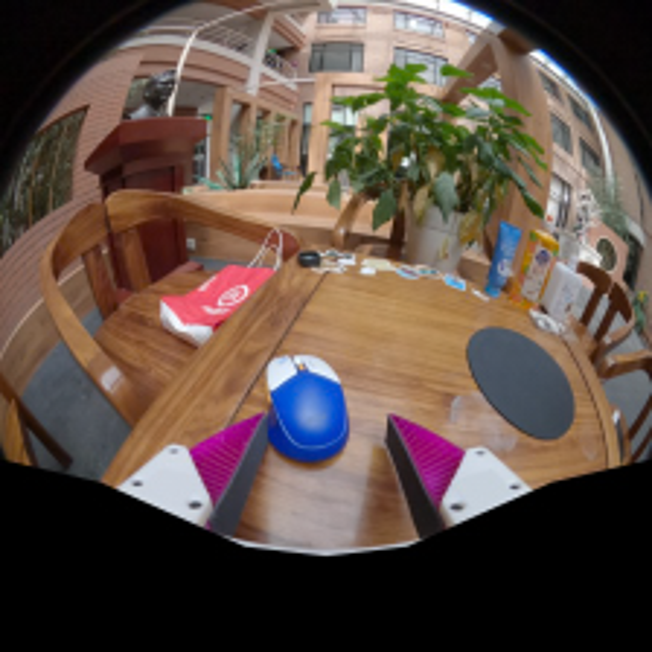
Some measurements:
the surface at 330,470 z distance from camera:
7 inches
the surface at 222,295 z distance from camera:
24 inches
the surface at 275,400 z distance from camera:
7 inches
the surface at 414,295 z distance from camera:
16 inches
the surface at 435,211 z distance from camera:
29 inches
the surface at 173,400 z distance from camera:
8 inches
